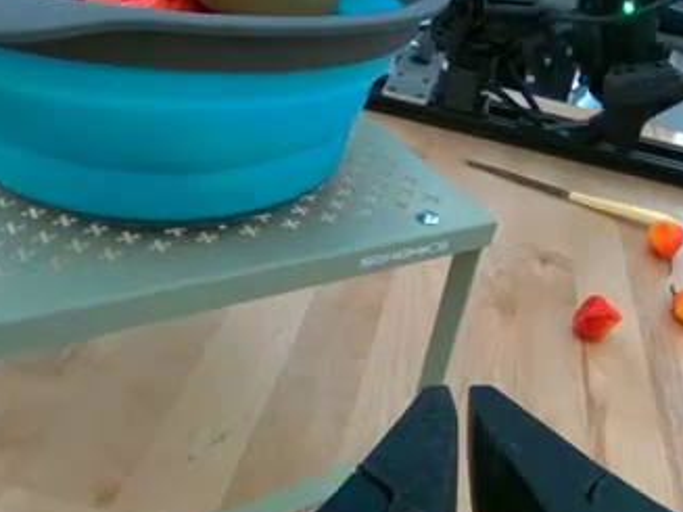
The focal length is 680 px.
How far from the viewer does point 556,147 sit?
2.416ft

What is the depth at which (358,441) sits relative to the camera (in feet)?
1.221

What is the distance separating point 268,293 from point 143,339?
0.211 m

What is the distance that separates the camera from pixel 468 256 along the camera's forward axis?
28.9cm

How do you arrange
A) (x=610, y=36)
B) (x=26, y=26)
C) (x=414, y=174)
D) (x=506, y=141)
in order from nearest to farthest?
1. (x=26, y=26)
2. (x=414, y=174)
3. (x=610, y=36)
4. (x=506, y=141)

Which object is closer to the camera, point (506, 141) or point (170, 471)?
point (170, 471)

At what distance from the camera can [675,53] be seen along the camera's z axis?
997 millimetres

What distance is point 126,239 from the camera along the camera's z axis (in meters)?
0.231

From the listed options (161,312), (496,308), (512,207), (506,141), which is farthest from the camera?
(506,141)

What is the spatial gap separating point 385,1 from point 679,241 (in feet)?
1.379

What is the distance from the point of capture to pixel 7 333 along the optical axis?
0.632 ft

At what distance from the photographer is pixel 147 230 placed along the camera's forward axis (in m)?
0.238

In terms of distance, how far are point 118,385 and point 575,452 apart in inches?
13.67

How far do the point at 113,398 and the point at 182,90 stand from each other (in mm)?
245

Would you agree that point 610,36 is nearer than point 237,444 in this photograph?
No

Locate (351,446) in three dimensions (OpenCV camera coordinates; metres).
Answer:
(0.006, 0.105, 0.369)

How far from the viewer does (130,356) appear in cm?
40.6

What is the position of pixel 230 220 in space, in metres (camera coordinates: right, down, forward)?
(-0.039, -0.012, 0.248)

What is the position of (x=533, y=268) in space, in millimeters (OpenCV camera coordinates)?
(157, 10, 543)

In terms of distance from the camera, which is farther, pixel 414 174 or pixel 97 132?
pixel 414 174

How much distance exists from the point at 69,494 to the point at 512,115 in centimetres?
61.3

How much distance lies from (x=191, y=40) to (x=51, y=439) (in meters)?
0.257

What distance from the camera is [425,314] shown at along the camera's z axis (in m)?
0.474
